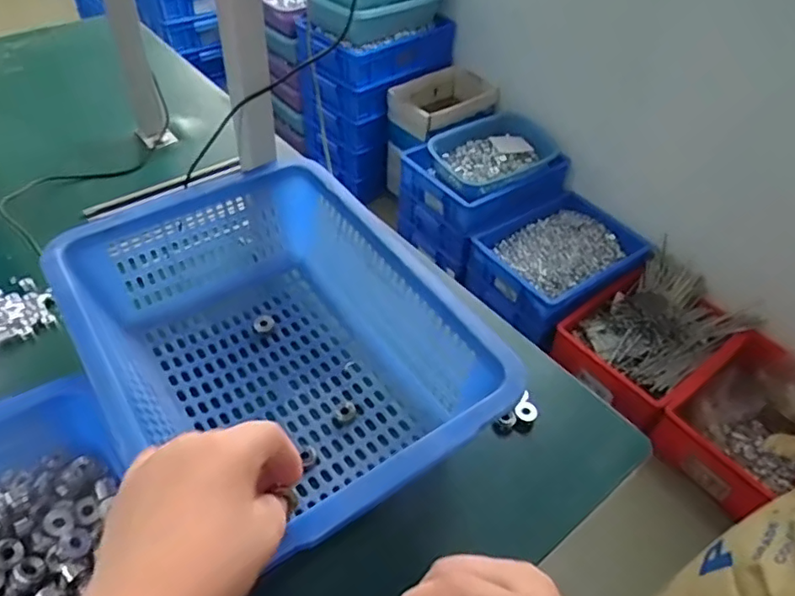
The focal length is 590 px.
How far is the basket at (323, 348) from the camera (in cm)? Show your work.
Endpoints: (164, 195), (384, 500)
Physical size ≈ 33.1 cm
Apparent size = √((384 - 164)² + (500 - 195)²) = 376 px
Depth = focal length × physical size / apparent size = 590 × 33.1 / 376 = 51.9 cm
